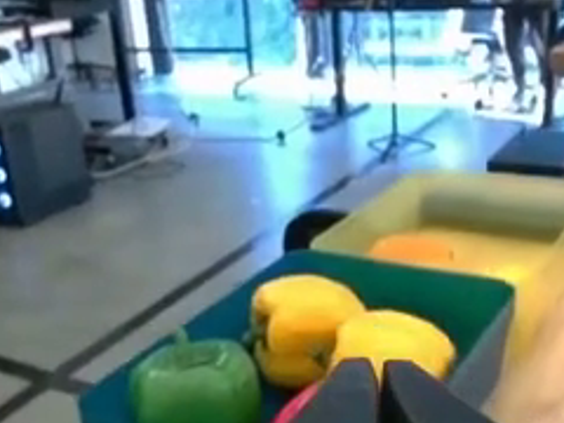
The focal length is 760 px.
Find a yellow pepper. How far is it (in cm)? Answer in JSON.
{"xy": [384, 337], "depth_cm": 46.3}
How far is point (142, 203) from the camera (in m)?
3.745
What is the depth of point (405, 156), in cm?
417.9
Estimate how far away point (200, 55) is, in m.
5.666
